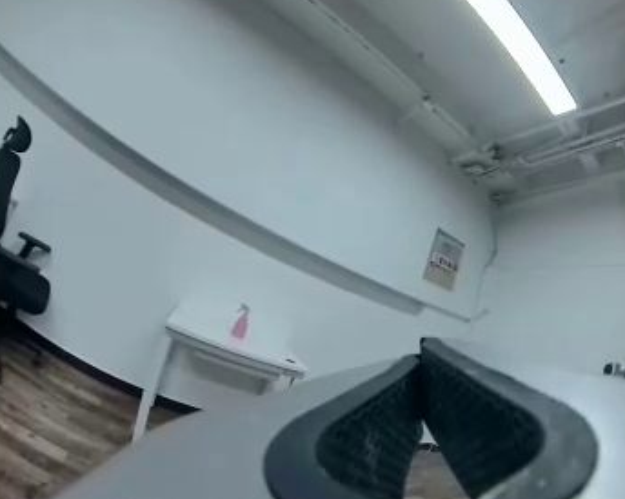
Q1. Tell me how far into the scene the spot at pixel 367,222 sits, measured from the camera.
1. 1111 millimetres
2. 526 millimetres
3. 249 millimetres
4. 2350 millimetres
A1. 4

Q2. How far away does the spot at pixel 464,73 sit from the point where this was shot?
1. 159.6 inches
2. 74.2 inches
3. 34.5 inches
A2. 2

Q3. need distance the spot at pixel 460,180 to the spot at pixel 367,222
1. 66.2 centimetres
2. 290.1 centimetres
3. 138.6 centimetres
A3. 3

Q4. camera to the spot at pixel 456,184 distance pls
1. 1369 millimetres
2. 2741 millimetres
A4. 2

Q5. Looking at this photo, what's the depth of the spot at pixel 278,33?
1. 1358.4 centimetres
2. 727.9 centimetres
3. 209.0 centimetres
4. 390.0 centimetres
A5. 3

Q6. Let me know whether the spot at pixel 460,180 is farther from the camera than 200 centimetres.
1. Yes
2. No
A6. 1

